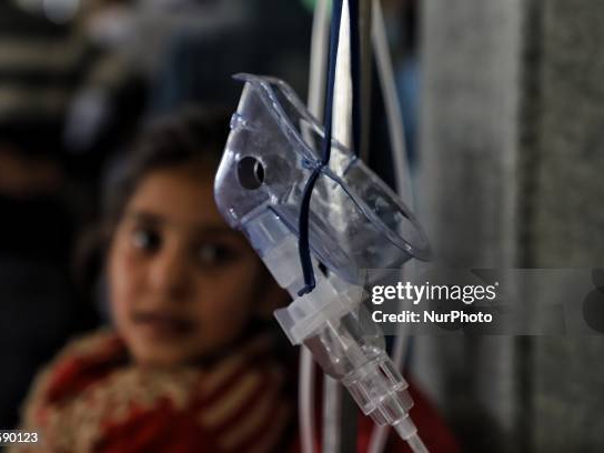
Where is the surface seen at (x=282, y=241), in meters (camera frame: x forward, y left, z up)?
(0.55, 0.01, -0.01)

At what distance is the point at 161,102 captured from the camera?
1.78m

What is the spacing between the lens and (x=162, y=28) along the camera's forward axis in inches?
85.4

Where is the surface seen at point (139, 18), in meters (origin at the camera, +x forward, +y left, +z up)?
(2.21, 0.41, 0.53)

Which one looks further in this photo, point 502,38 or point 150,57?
point 150,57

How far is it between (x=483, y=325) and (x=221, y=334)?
354mm

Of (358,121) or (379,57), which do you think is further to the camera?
(379,57)

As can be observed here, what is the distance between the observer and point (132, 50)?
2.09m

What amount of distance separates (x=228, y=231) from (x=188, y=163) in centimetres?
9

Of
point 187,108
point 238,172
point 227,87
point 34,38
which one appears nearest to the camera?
point 238,172

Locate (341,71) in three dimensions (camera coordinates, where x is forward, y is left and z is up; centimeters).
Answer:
(60, -3, 11)

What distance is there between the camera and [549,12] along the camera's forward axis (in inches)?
29.0

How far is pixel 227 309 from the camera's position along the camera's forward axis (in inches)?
33.8

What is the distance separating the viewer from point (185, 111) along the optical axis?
0.94m

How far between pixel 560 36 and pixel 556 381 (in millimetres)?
299

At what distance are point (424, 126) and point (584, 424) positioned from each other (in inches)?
16.3

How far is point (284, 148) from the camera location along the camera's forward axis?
54 centimetres

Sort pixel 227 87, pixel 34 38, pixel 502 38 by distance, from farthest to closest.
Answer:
pixel 34 38 > pixel 227 87 > pixel 502 38

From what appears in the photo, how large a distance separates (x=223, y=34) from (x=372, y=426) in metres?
1.04

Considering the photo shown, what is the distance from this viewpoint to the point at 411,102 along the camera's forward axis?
4.58 feet

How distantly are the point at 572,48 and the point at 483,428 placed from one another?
0.37 meters

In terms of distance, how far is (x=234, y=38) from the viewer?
1622mm

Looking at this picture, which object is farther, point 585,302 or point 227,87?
point 227,87
